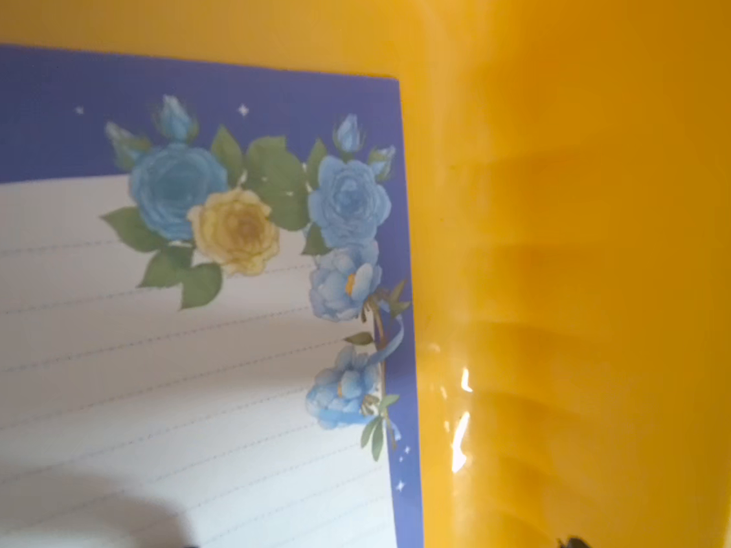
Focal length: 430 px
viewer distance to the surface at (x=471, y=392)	12.2 centimeters
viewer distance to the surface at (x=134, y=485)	8.9 centimeters
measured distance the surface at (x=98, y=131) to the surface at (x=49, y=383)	4.3 centimeters
